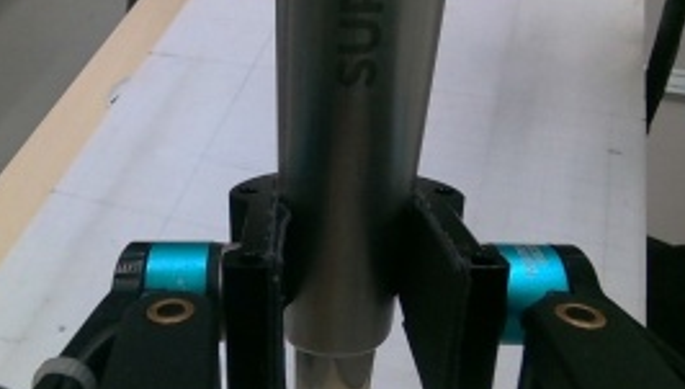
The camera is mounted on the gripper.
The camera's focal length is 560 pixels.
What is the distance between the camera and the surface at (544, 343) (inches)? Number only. 2.7
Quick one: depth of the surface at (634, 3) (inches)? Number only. 24.0
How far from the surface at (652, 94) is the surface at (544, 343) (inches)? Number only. 24.4
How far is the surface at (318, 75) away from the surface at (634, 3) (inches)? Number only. 25.1
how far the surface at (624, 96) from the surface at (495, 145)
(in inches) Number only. 5.2
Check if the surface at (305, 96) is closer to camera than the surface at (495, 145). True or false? True.
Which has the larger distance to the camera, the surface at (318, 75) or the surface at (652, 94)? surface at (652, 94)
